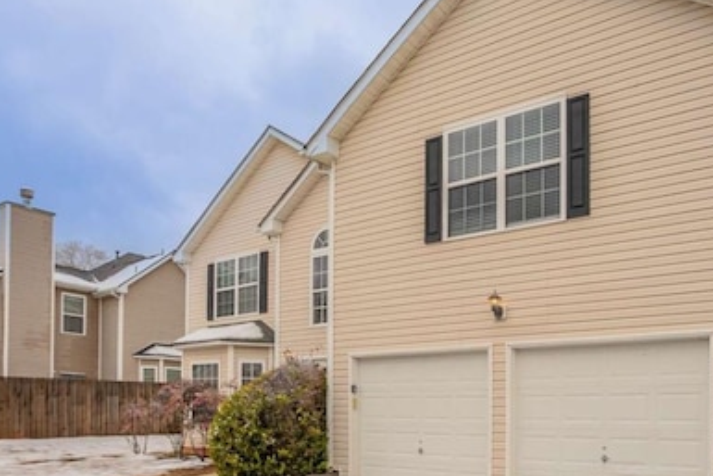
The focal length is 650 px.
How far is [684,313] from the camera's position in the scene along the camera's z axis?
6.56 meters

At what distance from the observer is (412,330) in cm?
909

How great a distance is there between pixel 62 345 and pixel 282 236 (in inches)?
494

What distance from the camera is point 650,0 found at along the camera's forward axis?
24.3 ft

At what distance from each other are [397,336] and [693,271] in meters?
4.17

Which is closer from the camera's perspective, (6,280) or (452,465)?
(452,465)

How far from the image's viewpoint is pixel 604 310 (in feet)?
23.6

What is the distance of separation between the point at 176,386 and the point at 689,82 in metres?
11.7

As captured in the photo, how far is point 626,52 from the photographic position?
7.54 metres

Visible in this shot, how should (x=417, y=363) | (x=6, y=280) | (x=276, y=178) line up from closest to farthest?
(x=417, y=363), (x=276, y=178), (x=6, y=280)

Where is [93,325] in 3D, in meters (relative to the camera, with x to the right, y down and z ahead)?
(-9.24, 3.16, 24.43)

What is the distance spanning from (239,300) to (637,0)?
12024 mm

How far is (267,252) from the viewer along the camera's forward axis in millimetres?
16214

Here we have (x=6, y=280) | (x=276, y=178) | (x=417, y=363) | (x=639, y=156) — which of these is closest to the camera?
(x=639, y=156)

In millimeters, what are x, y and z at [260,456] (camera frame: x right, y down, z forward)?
(-1395, 3206, 9585)

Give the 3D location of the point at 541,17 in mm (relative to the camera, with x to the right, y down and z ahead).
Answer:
(2398, -2832, 8429)

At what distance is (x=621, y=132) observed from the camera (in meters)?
7.41

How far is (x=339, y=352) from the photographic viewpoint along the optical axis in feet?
32.8

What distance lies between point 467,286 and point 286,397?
327 centimetres

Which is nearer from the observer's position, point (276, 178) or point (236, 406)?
point (236, 406)

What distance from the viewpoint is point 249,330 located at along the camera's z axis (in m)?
15.6

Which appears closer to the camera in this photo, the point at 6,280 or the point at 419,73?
the point at 419,73

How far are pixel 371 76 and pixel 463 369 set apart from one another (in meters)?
4.56
